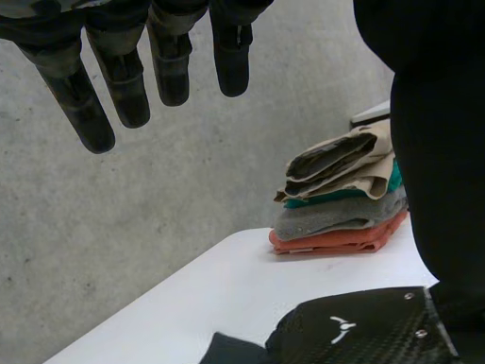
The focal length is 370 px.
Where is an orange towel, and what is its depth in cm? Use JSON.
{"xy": [367, 240], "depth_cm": 60.1}
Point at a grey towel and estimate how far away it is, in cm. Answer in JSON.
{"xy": [354, 213], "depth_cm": 58.2}
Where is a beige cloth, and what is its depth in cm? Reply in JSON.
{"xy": [357, 160], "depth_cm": 54.8}
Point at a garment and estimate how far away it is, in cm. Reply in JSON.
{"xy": [394, 183], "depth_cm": 56.5}
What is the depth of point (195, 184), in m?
0.93
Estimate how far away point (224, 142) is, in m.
1.03
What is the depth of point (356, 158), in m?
0.55
